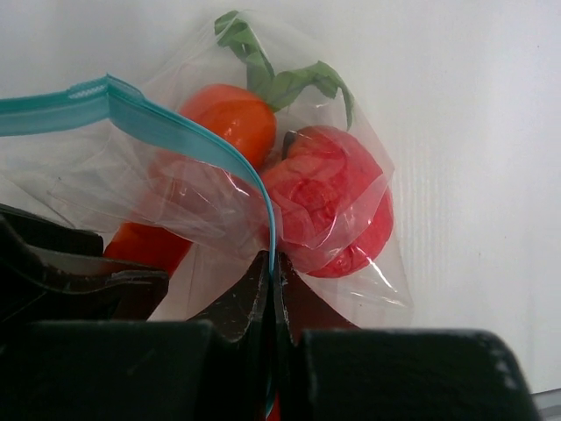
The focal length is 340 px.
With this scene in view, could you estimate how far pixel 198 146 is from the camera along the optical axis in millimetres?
138

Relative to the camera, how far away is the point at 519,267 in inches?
9.28

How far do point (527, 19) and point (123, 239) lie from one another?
267mm

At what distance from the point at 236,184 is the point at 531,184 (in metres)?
0.207

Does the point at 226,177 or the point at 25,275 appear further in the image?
the point at 226,177

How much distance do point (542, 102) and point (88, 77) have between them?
27.2 centimetres

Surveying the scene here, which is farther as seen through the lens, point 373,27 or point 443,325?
point 443,325

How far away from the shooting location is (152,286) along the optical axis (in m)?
0.129

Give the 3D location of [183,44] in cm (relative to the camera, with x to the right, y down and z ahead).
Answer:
(-4.9, -8.5, 17.1)

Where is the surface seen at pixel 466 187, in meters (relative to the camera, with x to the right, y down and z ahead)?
(0.119, -0.017, 0.218)

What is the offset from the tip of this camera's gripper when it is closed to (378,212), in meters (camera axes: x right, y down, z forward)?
(0.047, -0.020, 0.004)

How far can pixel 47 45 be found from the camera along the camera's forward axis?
157 millimetres

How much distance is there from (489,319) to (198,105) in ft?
0.766

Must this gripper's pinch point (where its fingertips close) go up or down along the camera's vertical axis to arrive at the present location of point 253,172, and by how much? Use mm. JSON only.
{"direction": "up", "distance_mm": 37}

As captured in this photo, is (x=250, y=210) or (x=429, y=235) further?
(x=429, y=235)

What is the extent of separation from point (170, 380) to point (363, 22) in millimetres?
208

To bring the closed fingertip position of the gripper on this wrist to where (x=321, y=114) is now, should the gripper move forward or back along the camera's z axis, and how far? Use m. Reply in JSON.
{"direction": "forward", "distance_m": 0.047}

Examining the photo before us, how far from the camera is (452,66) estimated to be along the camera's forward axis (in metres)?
0.206

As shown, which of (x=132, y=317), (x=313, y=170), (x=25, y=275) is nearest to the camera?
(x=25, y=275)

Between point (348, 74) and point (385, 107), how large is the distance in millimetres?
29

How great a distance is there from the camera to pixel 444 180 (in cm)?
21.4

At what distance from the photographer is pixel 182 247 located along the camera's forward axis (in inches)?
6.02

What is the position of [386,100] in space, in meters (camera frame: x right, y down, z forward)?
(0.061, -0.066, 0.198)

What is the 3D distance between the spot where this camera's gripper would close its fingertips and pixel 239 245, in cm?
1.5

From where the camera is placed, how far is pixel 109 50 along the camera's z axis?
16.3cm

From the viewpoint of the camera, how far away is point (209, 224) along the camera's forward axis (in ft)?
0.487

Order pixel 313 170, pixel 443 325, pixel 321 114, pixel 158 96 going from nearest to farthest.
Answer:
pixel 313 170 < pixel 158 96 < pixel 321 114 < pixel 443 325
